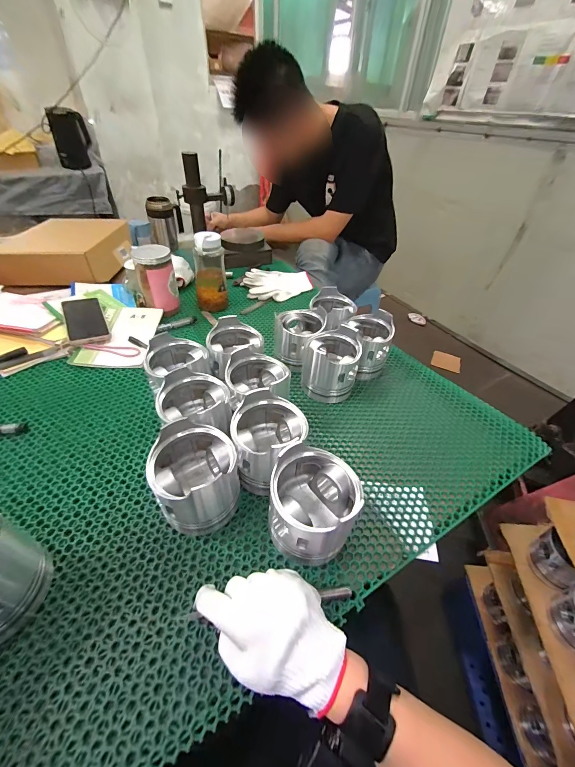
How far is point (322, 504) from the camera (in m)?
0.331
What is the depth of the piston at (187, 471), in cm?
39.4
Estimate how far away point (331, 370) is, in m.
0.538
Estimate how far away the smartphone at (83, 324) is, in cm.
68.8
